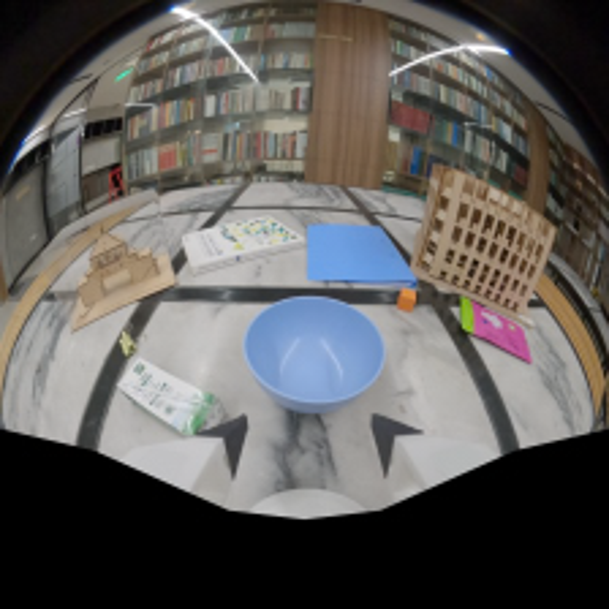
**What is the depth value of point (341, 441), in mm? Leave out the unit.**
224

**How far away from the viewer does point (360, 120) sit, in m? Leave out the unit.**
1.620

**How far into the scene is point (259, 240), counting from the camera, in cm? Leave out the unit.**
56.2

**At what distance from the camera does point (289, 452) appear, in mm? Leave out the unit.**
213

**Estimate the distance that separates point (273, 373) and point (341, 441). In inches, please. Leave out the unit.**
4.4

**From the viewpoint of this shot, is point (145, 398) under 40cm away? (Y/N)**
Y

